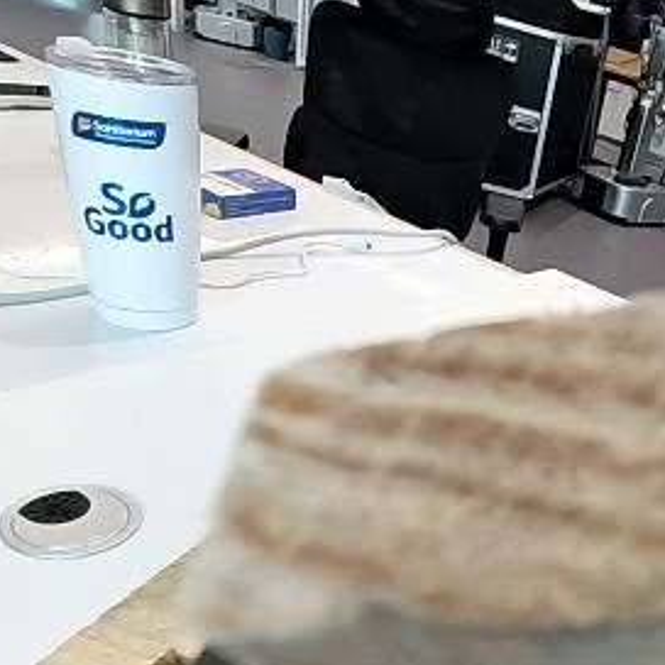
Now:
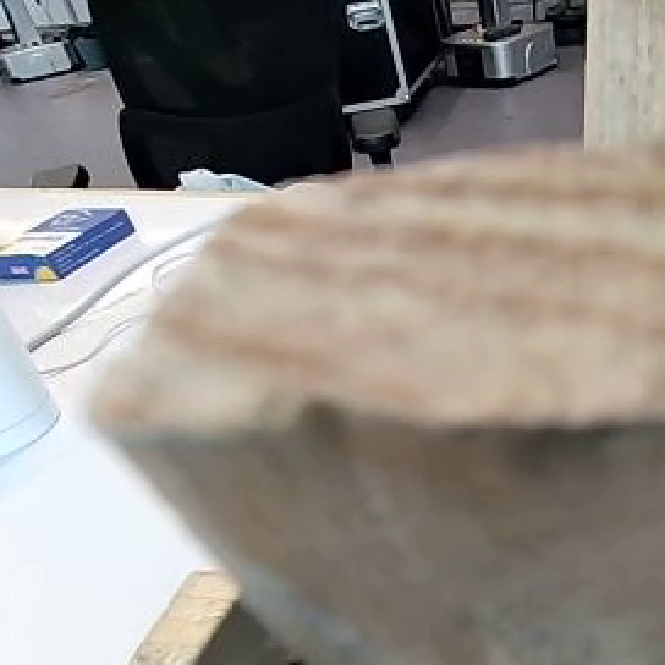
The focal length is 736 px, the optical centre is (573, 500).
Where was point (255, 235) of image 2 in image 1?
moved
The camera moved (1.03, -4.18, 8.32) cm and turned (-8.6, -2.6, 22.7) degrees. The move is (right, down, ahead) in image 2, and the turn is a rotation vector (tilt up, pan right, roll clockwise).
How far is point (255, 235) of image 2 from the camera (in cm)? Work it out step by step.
Match in image 1: it moved, so can't triangulate
Depth by eye ≈ 5.6 cm
